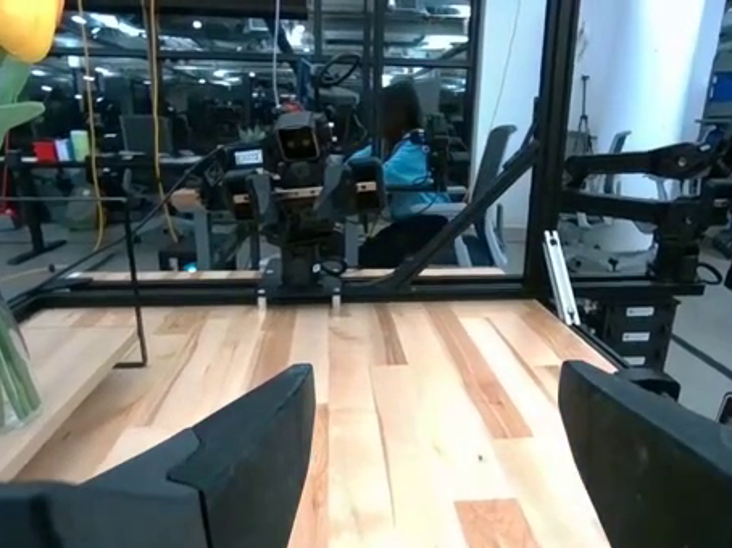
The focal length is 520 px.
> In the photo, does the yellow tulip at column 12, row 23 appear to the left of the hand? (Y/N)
Y
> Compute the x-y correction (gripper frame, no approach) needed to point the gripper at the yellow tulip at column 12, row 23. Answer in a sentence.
In the end effector's frame, pointing the fingers straight at the yellow tulip at column 12, row 23 calls for a shift of 0.210 m left and 0.097 m up.
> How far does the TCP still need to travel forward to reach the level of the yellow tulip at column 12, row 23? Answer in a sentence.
Along the tool axis, the yellow tulip at column 12, row 23 sits beyond the tool tip by 0.205 m.
